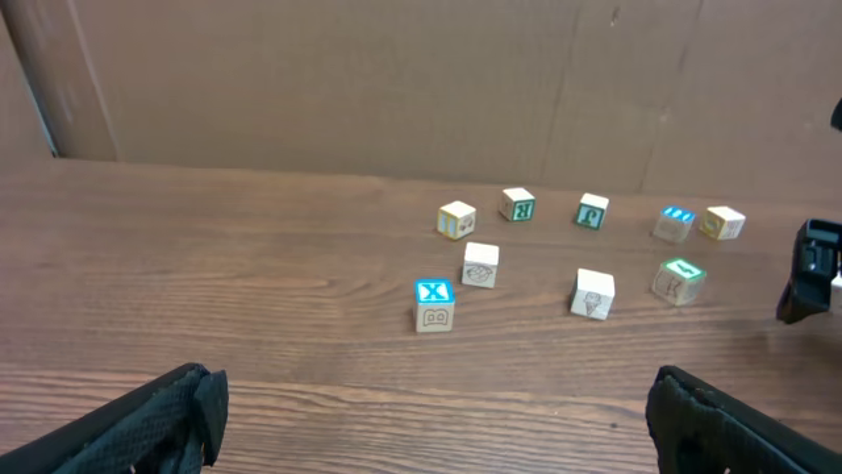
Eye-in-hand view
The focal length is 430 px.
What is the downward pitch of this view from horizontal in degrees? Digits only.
31
